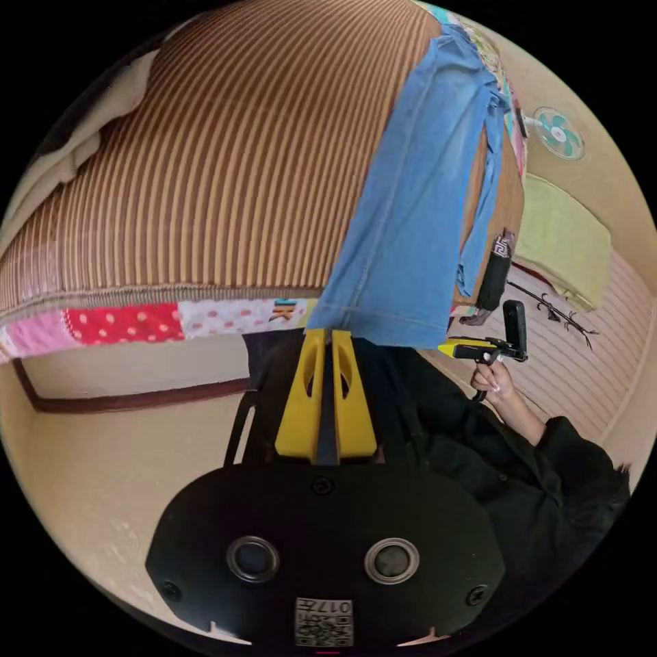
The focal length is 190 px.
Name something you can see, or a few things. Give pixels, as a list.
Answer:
- blue pants (410, 226)
- wall fan (558, 133)
- striped mat (205, 171)

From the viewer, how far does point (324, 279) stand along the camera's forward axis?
0.266 m

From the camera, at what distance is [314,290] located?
267 millimetres

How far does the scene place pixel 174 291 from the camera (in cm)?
17.0
